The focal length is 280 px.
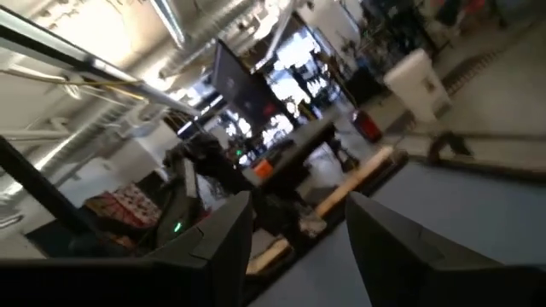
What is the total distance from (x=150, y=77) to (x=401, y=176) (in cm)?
448.6

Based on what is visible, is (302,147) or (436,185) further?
(302,147)

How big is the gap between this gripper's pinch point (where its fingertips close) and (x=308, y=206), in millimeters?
803

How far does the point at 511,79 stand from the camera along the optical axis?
7.945 feet

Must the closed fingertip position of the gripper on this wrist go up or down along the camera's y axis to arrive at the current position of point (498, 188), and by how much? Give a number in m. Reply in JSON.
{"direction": "down", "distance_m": 0.039}

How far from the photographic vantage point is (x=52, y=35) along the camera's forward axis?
1.739m

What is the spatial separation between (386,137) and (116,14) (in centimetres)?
330.6

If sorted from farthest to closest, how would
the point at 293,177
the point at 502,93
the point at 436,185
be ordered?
the point at 502,93
the point at 293,177
the point at 436,185

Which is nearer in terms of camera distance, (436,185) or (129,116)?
(436,185)

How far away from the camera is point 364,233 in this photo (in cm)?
8.8

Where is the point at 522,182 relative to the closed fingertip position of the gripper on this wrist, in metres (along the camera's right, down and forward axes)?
(0.391, 0.027, 0.339)

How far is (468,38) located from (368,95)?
1580 millimetres

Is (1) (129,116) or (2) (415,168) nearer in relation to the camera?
(2) (415,168)

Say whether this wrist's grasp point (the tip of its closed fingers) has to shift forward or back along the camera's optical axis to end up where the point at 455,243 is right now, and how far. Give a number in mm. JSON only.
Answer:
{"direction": "back", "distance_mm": 43}

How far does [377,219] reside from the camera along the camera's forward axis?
0.080 m

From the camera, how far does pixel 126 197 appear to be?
4699 mm

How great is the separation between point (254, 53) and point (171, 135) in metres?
2.248

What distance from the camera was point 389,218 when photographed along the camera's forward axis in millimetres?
81

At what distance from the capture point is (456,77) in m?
3.234

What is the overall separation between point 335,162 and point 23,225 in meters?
4.876

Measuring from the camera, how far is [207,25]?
445.3 cm

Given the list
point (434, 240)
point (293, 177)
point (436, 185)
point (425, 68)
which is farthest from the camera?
point (425, 68)

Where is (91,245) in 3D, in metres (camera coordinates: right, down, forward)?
(-0.440, 0.215, 0.659)

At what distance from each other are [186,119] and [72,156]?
79.42 inches

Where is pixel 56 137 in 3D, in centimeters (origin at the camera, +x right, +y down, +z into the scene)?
(-327.4, -26.2, 411.7)

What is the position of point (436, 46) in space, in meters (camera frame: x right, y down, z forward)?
(2.503, -1.695, 4.296)

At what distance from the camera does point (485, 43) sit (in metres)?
3.462
